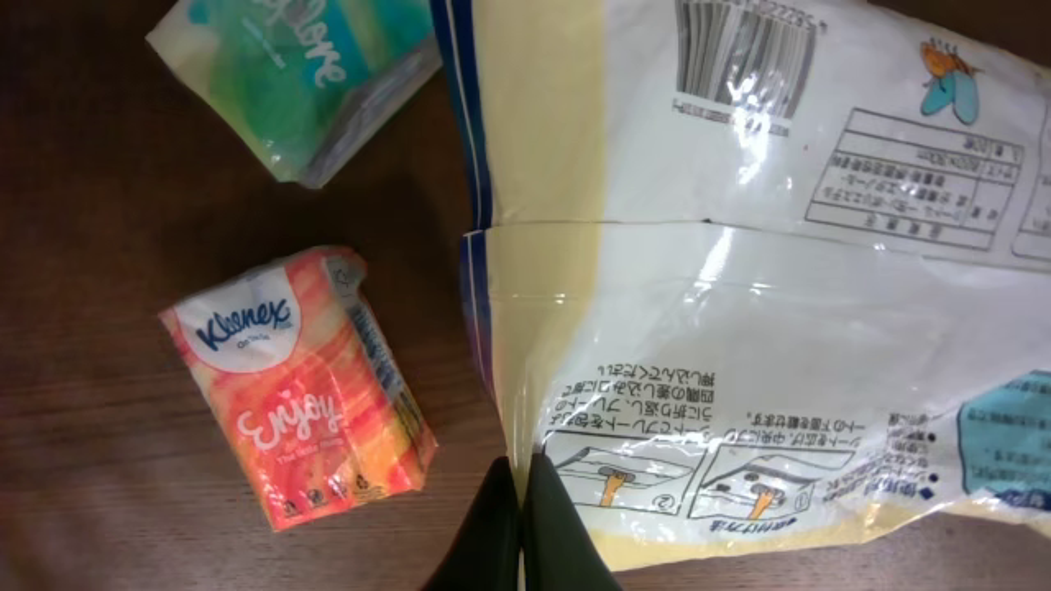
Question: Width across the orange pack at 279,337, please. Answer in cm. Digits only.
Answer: 5.1

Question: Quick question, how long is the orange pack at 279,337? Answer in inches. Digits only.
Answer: 2.8

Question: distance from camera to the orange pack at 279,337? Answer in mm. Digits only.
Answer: 141

